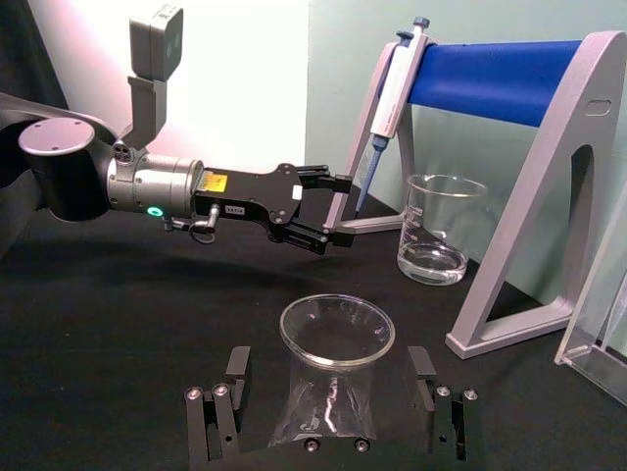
Where along the depth axis is the spot at pixel column 506, row 101, counting from the camera? Use m.
0.340
Depth check: is the spot at pixel column 250, row 228 in front of the spot at pixel column 57, row 292 from the camera's point of view?
no
Quick one: depth of the spot at pixel column 193, row 53? Use m.
0.912
From the camera's point of view, is the spot at pixel column 391, row 59 or the spot at pixel column 246, row 106 farther away?
spot at pixel column 246, row 106
The spot at pixel column 387, row 123 is less than 0.9 metres from camera, true?
yes
Roughly how far is the spot at pixel column 391, row 59 from the spot at pixel column 246, row 106 in the actual scene? Use m.
0.600
Judging from the image, how far is the spot at pixel column 57, row 292 from the spot at pixel column 193, row 53? Use m.
0.701
